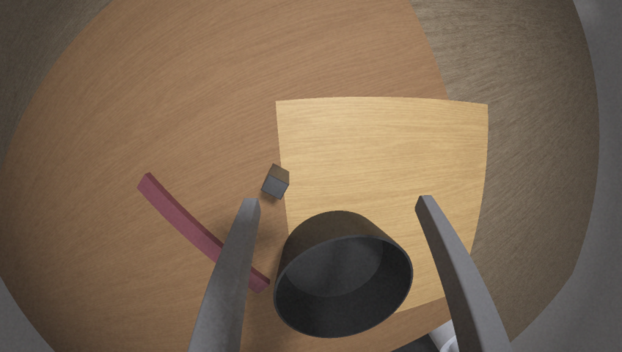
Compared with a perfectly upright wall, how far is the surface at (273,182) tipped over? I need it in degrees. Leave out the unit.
89
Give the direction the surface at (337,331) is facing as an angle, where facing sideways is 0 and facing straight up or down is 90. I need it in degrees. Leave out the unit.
4
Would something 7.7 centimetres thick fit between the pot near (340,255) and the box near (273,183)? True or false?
false
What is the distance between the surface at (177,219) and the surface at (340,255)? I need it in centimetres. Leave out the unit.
19.3
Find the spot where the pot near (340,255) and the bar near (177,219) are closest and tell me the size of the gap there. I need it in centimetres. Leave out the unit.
2.1
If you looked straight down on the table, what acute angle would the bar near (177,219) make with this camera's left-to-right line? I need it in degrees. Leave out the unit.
46
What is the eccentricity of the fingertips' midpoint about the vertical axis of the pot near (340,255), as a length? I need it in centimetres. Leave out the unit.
11.8
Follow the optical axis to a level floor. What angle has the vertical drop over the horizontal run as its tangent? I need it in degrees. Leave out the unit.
75
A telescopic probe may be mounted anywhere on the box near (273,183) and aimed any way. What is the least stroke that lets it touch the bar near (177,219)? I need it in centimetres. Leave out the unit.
9.7
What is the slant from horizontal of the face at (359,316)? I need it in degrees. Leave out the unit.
84
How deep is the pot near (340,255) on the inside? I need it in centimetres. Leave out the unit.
6.4
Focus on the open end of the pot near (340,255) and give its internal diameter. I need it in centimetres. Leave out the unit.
13.5
